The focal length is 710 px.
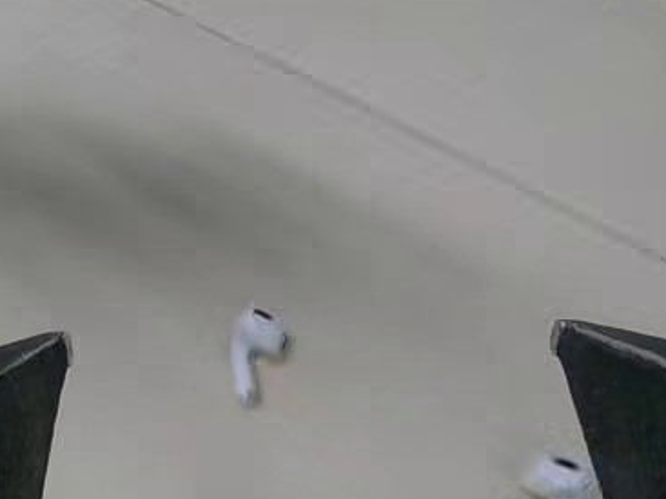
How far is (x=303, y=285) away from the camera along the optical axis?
0.824ft

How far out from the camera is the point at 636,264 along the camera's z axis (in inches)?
10.09

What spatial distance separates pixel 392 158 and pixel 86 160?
0.433 ft

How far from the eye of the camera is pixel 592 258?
25.8 centimetres

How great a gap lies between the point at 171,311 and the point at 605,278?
151 mm

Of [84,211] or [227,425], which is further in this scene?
[84,211]

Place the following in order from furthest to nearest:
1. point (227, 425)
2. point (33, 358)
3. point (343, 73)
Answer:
point (343, 73) → point (227, 425) → point (33, 358)

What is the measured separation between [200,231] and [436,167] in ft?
0.323

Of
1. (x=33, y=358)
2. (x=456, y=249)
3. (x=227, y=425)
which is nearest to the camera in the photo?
(x=33, y=358)

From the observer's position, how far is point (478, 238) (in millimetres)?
265

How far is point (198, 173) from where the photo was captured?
29.2 cm

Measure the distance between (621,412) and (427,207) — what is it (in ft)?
0.627

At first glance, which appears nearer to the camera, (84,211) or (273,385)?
(273,385)

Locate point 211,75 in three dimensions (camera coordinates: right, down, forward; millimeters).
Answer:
(-59, -84, 337)

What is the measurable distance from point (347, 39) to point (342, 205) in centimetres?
11.4

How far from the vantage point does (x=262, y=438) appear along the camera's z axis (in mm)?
211

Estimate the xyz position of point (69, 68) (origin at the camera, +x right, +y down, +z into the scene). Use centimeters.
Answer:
(-13.3, -9.2, 34.6)

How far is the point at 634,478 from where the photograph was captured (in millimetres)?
85

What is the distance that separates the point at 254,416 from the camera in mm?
217

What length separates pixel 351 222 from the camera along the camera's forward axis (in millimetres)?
272

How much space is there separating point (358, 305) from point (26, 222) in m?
0.140

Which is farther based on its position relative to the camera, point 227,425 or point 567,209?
point 567,209

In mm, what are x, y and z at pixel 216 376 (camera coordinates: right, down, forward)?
(-38, 42, 227)
